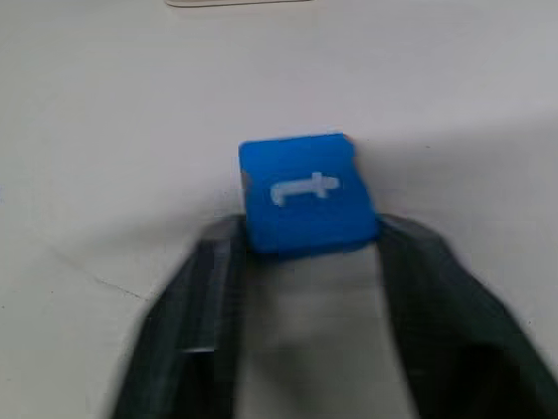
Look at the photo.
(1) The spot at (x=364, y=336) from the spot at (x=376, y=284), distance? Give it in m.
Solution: 0.013 m
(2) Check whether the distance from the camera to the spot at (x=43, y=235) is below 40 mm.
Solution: no
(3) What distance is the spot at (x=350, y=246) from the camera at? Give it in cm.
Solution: 10.1 cm
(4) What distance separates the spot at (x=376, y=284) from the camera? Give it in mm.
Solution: 96 mm
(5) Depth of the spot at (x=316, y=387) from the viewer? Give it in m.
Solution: 0.084 m
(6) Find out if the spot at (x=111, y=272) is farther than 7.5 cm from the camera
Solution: yes
